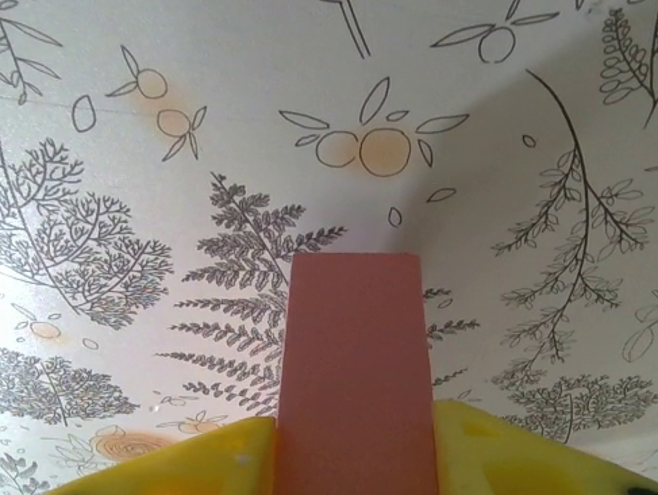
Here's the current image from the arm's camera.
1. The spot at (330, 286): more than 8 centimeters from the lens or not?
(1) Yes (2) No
(1)
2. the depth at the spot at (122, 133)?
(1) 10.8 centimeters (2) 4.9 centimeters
(1)
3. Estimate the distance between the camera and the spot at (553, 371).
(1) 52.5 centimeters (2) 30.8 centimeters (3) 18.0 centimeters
(3)
